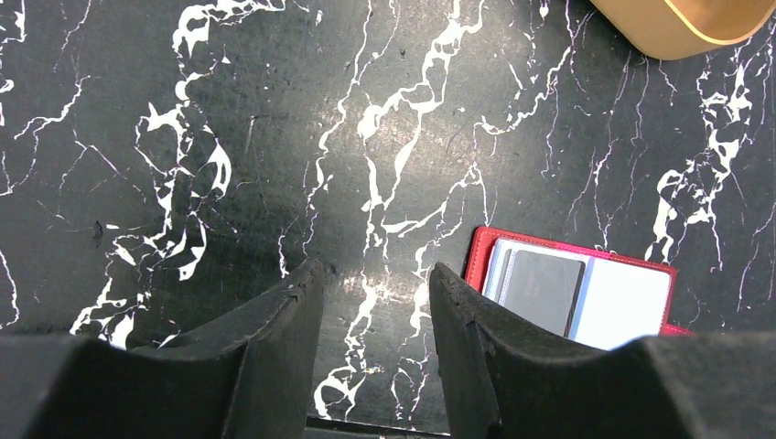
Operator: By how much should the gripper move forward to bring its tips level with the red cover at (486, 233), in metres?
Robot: 0.073
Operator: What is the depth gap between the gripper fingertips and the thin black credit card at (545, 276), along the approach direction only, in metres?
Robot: 0.052
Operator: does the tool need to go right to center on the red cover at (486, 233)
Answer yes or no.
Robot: Yes
